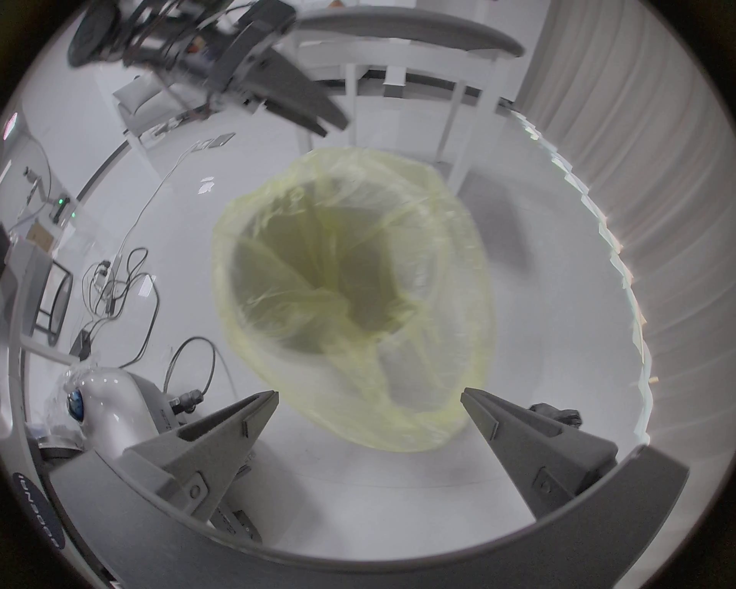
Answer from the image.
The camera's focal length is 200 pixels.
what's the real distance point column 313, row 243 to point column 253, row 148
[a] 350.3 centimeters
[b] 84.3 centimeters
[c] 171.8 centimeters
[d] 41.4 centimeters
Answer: [b] 84.3 centimeters
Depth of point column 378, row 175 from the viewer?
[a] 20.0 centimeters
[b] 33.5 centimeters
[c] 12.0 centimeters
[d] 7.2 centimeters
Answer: [a] 20.0 centimeters
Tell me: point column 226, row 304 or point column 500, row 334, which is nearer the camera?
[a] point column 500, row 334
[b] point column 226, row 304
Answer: [b] point column 226, row 304
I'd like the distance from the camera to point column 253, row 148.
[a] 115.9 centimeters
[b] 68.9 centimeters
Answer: [b] 68.9 centimeters
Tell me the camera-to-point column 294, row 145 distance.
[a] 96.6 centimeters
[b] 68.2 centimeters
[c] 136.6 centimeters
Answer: [b] 68.2 centimeters
